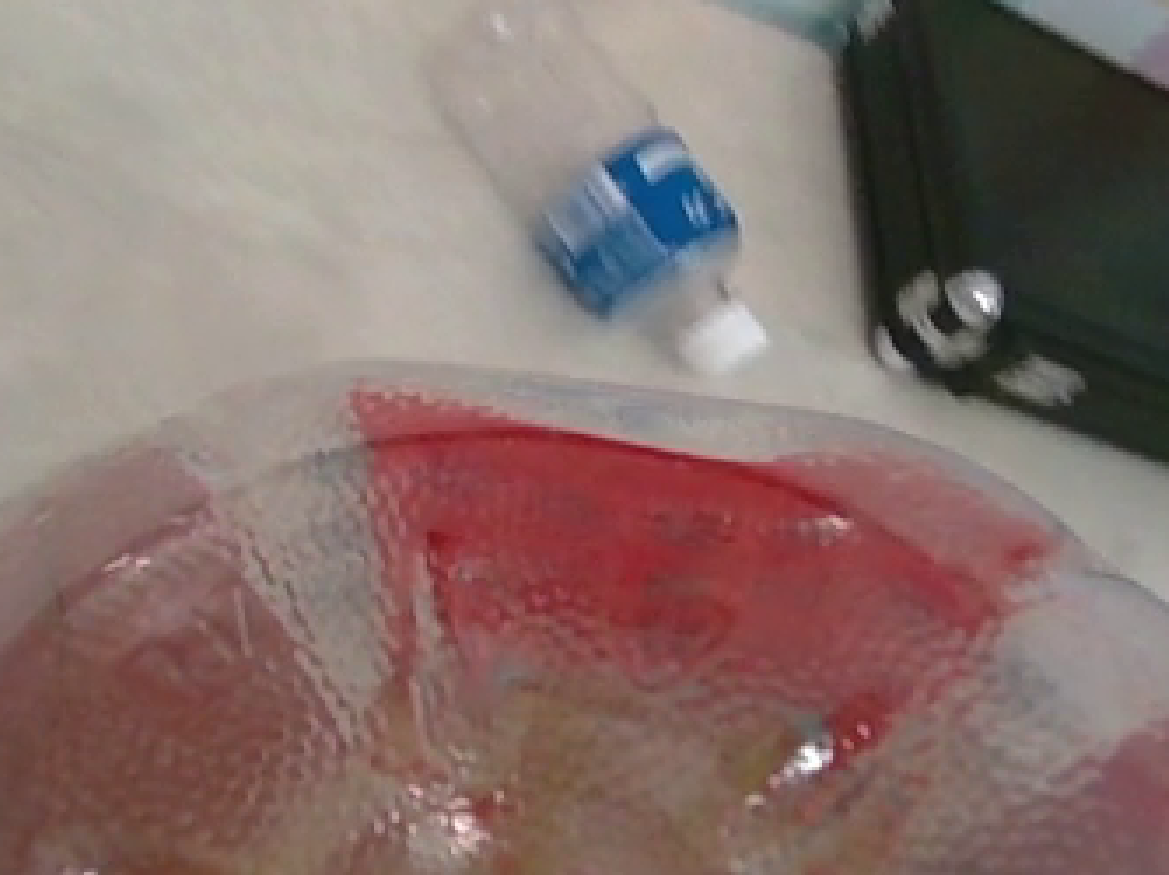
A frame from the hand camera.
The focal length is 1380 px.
Operator: Can you confirm whether the bottle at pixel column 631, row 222 is wider than 10 cm?
Options: Yes | No
Robot: No
Operator: Hey, the place where the bottle at pixel column 631, row 222 is: how would the white cap at pixel column 722, row 334 have to move to get there, in the camera's left/right, up/down and forward/back?
Options: left: 3.6 cm, then down: 4.0 cm, then back: 1.5 cm | left: 3.6 cm, then up: 4.0 cm, then back: 1.5 cm | right: 3.6 cm, then down: 4.0 cm, then back: 1.5 cm | right: 3.6 cm, then up: 4.0 cm, then back: 1.5 cm
Robot: left: 3.6 cm, then up: 4.0 cm, then back: 1.5 cm
